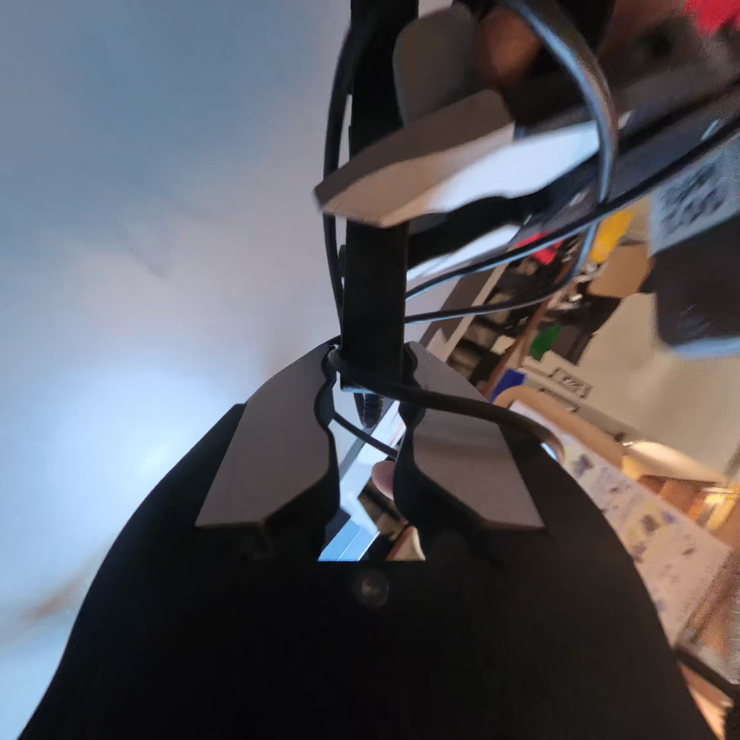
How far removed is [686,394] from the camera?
3.762 m

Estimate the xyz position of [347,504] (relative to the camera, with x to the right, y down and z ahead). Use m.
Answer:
(-0.027, 0.163, 0.375)

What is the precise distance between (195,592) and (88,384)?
17.7cm

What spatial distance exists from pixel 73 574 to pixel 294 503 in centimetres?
28.0

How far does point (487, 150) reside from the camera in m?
0.082

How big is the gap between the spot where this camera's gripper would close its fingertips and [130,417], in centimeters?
16.7

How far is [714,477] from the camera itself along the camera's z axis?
3.628m

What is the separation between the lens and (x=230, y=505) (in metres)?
0.066

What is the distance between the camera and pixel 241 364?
0.248m

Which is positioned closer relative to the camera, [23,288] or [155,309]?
[23,288]

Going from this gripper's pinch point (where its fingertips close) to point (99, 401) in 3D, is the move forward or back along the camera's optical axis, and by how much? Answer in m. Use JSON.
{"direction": "forward", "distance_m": 0.035}

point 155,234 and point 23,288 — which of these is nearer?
point 23,288

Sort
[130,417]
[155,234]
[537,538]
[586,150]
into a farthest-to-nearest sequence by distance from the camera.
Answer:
[130,417]
[155,234]
[586,150]
[537,538]

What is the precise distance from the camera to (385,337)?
10.2 cm

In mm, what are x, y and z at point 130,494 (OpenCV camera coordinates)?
(-176, 91, 228)

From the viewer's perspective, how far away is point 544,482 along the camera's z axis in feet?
0.232

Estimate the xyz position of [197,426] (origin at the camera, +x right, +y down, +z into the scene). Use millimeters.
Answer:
(-136, 44, 244)

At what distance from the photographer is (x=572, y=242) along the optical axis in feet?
6.014

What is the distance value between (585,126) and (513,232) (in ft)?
0.219

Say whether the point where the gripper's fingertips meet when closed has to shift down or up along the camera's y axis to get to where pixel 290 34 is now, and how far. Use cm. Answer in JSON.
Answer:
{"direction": "up", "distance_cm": 16.7}

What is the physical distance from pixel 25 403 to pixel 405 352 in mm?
189

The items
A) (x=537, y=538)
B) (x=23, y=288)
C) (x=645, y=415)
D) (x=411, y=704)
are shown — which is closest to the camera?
(x=411, y=704)

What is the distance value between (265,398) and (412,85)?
100mm

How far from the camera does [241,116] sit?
0.537 ft

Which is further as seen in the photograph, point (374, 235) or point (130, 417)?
point (130, 417)

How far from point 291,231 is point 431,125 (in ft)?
0.533

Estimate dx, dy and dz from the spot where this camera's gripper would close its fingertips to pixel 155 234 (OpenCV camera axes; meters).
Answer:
(-0.110, -0.062, 0.016)
